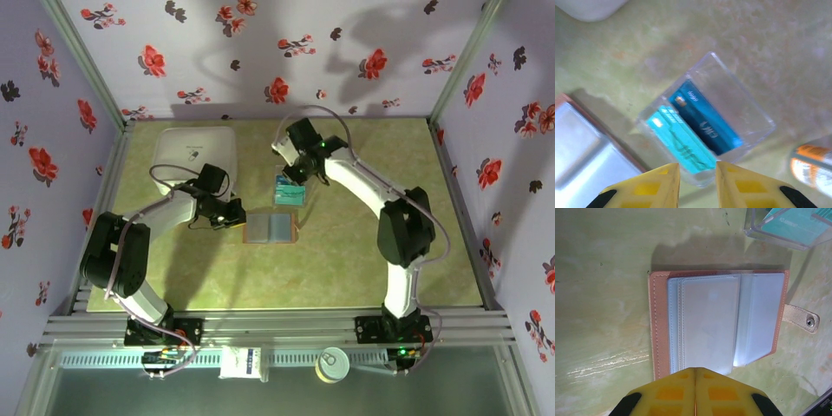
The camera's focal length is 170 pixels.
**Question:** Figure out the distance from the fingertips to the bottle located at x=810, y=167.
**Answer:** 17.6 cm

